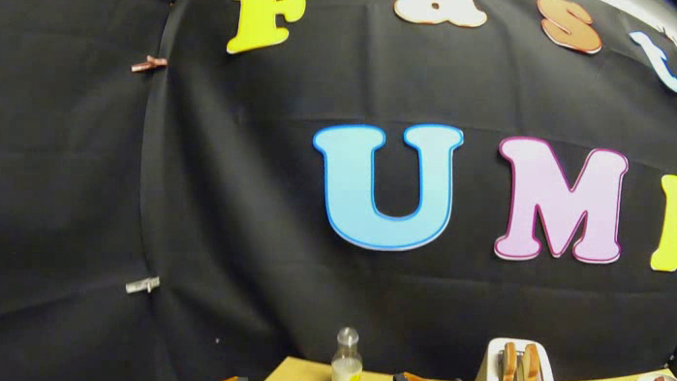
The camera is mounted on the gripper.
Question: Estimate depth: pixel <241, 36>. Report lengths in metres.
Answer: 0.780 m

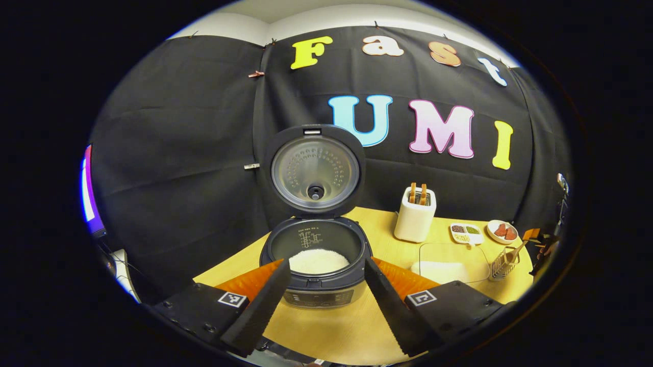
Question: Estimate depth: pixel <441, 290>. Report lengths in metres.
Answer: 0.057 m

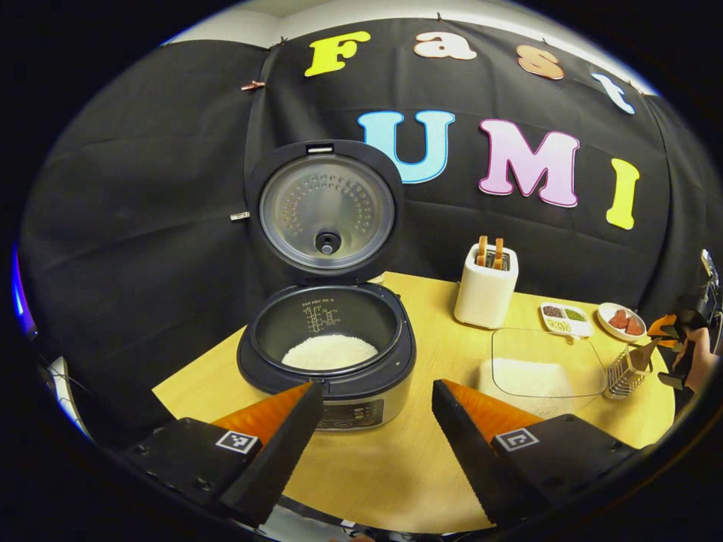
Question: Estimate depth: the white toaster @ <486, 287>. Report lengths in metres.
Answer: 0.457 m

